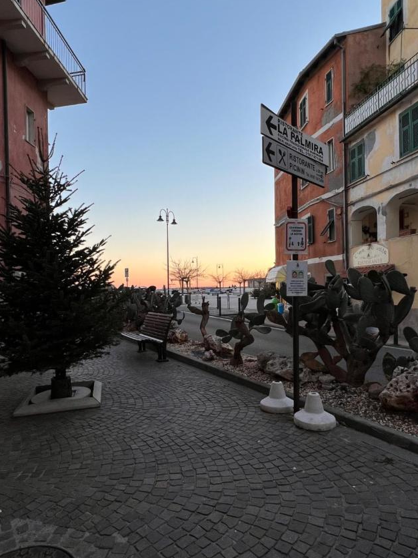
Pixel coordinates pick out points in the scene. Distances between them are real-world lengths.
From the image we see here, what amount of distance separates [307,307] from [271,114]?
2.71 metres

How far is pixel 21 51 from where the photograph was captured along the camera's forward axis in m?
13.5

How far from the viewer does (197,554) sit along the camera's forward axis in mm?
2253

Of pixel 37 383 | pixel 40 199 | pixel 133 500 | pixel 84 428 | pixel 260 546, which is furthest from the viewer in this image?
pixel 37 383

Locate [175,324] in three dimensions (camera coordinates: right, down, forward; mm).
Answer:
(-1079, 1462, 11659)

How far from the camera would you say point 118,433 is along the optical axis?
4.15m

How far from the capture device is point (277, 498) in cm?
284

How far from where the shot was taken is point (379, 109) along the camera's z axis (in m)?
15.0

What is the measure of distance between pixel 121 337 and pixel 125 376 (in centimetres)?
554

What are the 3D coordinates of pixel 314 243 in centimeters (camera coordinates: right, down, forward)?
(581, -195, 2015)

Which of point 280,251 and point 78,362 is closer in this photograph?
point 78,362

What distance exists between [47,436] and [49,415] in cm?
79

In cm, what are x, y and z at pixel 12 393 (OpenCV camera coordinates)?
(-325, 189, 588)

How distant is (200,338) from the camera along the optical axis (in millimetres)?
12319

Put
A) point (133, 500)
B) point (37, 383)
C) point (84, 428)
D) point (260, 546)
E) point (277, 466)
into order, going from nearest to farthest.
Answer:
1. point (260, 546)
2. point (133, 500)
3. point (277, 466)
4. point (84, 428)
5. point (37, 383)

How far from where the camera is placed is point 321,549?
7.54 ft

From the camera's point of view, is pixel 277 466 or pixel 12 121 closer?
pixel 277 466

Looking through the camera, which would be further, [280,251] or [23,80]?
[280,251]

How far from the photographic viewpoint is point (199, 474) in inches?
127

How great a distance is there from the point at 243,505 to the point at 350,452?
146 centimetres

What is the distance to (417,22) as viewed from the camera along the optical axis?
49.4 ft

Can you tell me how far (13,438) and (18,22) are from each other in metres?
13.7

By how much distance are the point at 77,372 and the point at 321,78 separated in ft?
64.3
